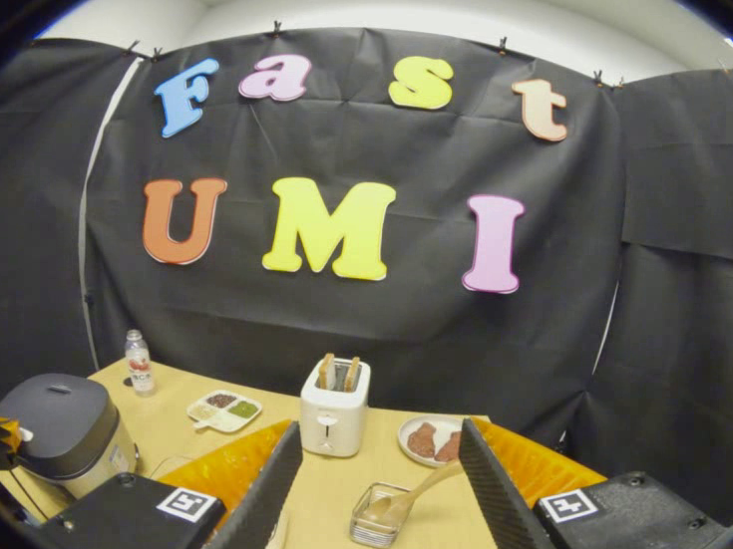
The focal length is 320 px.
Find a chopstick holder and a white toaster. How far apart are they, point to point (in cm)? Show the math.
Chopstick holder: pixel (375, 520), depth ~ 35.1 cm
White toaster: pixel (335, 414), depth ~ 56.3 cm
Offset across the image ~ 13.2 cm
Depth offset = 56.3 - 35.1 = 21.2 cm
Total distance = sqrt(offset across the image**2 + depth offset**2) = sqrt(13.2**2 + 21.2**2) = 25.0 cm
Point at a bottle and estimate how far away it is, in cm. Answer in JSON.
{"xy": [138, 361], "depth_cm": 62.1}
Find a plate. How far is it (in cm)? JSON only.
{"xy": [410, 429], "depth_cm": 70.9}
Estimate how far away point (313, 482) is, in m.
0.503
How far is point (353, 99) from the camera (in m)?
0.825
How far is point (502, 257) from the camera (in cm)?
87.7
